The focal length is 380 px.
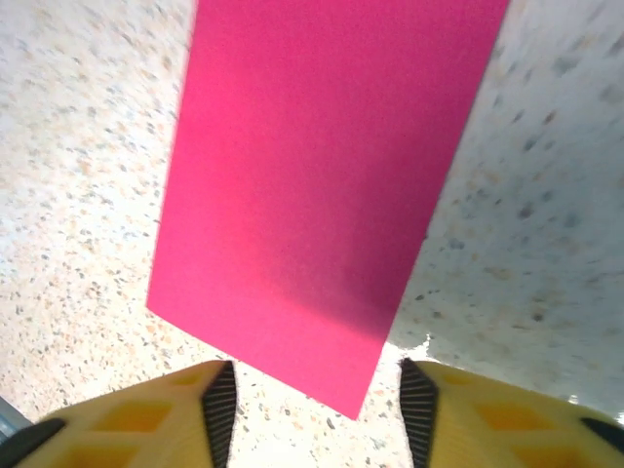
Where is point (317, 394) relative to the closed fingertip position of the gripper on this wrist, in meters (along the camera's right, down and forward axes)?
(0.000, 0.020, 0.039)

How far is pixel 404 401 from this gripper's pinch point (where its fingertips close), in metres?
0.022

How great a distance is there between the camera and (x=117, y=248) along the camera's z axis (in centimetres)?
16.7

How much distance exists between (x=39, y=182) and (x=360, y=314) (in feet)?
0.561

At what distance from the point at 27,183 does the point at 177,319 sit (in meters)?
0.112

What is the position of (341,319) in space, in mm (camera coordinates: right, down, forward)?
(9, 26, 124)

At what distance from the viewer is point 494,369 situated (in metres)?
0.105

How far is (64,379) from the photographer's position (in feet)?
0.669

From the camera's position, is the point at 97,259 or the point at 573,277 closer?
the point at 573,277

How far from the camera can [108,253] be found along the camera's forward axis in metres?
0.171

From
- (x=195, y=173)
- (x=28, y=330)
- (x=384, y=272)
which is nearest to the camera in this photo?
(x=384, y=272)

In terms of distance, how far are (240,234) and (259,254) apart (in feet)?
0.034

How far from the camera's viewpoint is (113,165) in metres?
0.160

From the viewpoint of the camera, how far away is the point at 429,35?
3.89 inches

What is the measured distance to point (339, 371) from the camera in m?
0.127

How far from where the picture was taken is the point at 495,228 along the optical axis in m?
0.099

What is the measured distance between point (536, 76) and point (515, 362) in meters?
0.073

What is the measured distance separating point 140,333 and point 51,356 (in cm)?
7.9

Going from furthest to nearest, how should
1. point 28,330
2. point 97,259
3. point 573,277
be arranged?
point 28,330, point 97,259, point 573,277

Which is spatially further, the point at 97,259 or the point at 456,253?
the point at 97,259

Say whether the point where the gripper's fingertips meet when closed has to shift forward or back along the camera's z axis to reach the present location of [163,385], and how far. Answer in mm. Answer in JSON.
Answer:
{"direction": "back", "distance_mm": 17}

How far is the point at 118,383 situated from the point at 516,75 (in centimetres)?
20.3

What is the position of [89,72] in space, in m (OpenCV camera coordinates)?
(-0.094, -0.069, 0.158)

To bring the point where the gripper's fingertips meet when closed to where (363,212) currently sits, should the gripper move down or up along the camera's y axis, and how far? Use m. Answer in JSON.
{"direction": "up", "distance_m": 0.042}

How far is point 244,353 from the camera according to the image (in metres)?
0.144

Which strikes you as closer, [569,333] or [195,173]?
[569,333]

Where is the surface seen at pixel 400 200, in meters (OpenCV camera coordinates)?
(0.025, -0.011, 0.109)
